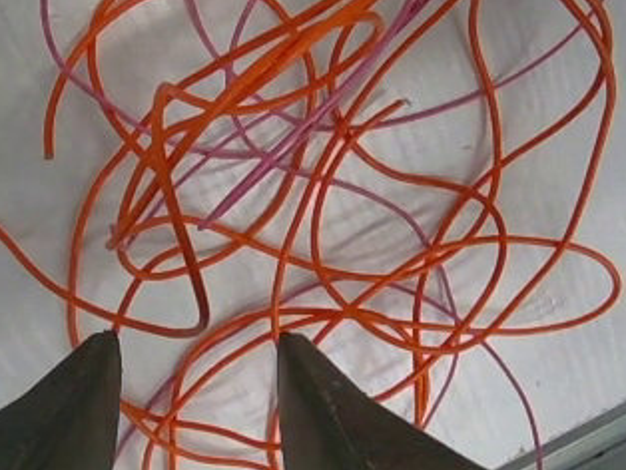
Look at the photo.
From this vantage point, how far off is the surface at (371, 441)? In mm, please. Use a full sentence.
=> The distance from the camera to the surface at (371, 441) is 93 millimeters.
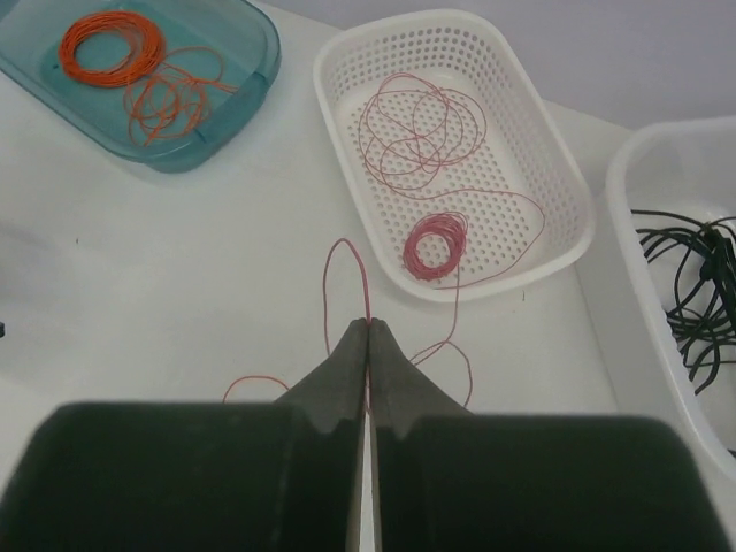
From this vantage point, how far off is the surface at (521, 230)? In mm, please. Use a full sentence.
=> The distance from the camera to the surface at (521, 230) is 545 millimeters.
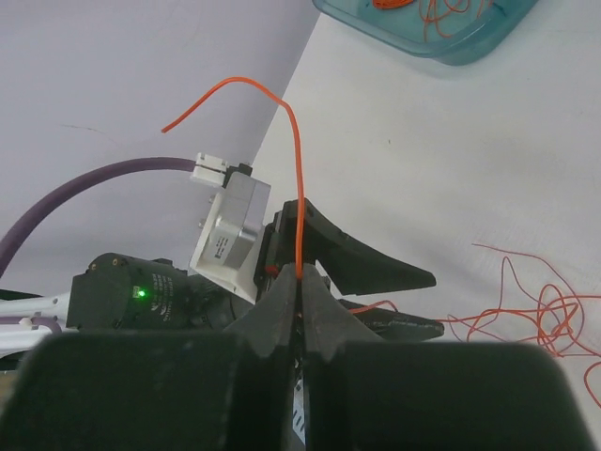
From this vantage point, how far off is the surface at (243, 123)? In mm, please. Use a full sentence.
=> The distance from the camera to the surface at (243, 123) is 776 millimeters.
